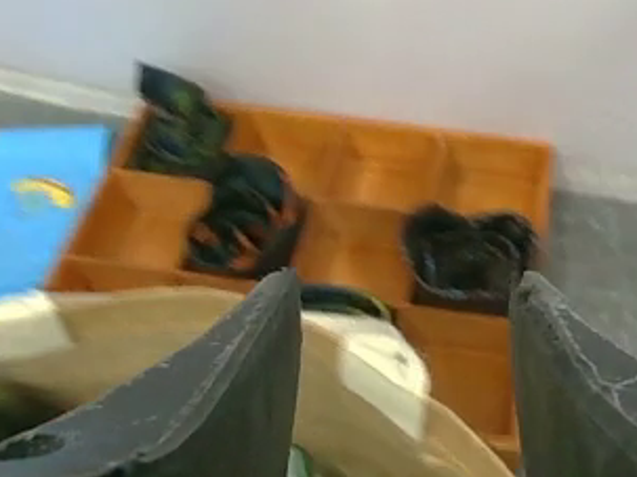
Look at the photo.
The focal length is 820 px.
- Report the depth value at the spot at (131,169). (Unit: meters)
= 0.673
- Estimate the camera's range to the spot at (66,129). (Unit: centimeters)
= 75.6
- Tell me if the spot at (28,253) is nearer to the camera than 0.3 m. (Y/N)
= N
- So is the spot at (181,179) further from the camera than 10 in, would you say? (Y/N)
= Y
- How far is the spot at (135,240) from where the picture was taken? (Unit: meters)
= 0.678
